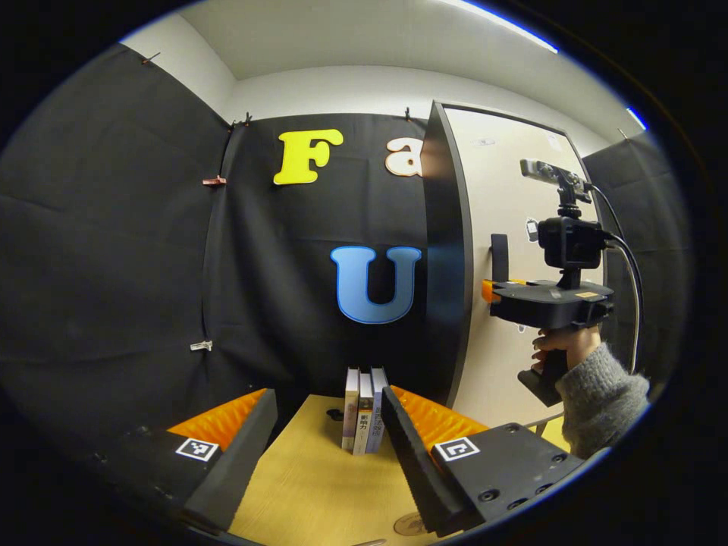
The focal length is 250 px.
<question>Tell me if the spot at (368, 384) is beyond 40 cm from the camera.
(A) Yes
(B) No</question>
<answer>A</answer>
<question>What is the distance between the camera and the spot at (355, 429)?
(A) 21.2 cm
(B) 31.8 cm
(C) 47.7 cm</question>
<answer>C</answer>
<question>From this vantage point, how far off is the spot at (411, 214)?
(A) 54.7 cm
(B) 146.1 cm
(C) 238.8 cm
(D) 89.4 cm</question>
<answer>D</answer>
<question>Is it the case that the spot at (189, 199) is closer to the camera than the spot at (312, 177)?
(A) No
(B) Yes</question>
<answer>B</answer>
